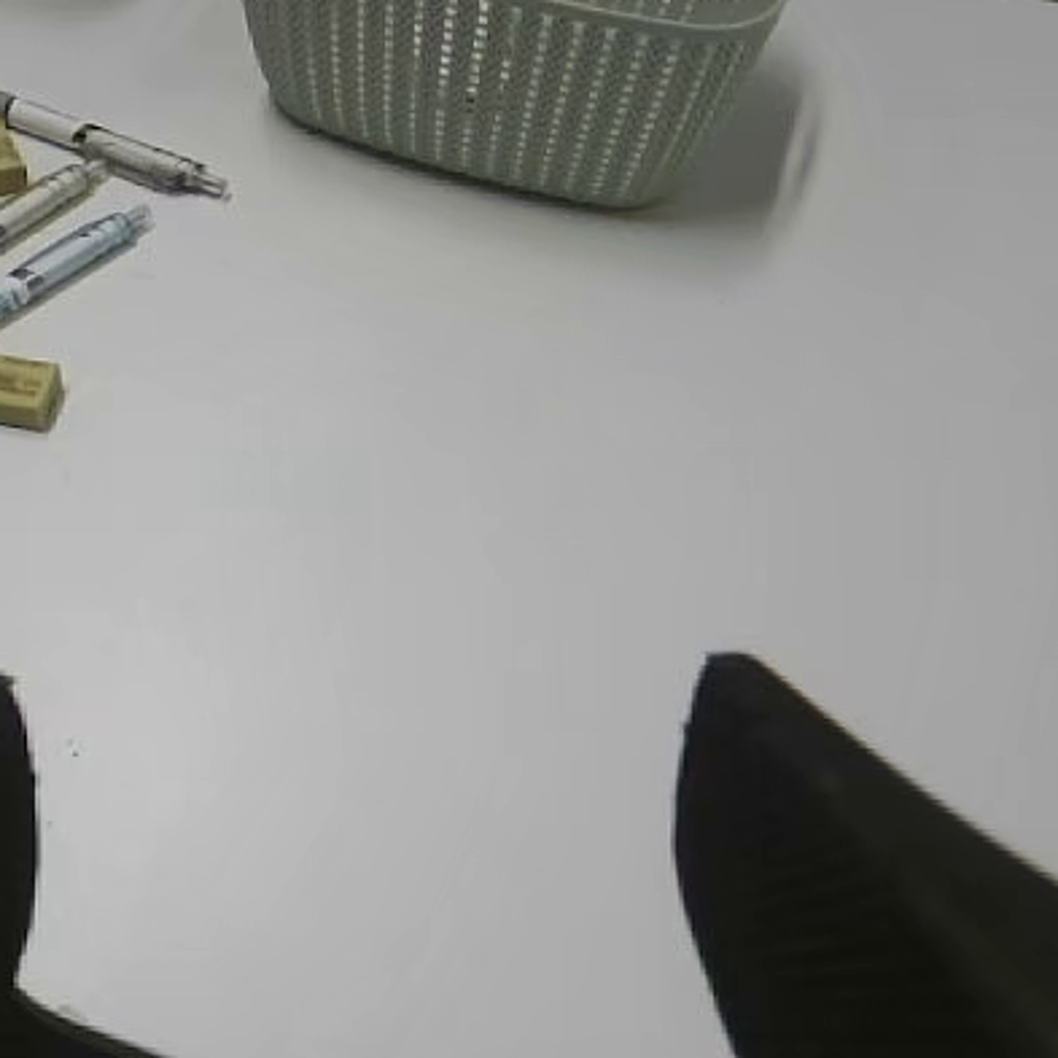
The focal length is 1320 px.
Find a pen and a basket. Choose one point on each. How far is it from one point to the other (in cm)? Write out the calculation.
Pen: pixel (57, 265), depth ≈ 46.7 cm
Basket: pixel (553, 44), depth ≈ 45.4 cm
Difference in the image plane ≈ 18.8 cm
Depth difference = 46.7 - 45.4 = 1.3 cm
Straight-line distance = √(difference in the image plane² + depth difference²) = √(18.8² + 1.3²) = 18.8 cm
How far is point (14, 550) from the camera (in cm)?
40.1
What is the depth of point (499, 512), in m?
0.421
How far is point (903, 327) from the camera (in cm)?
48.5
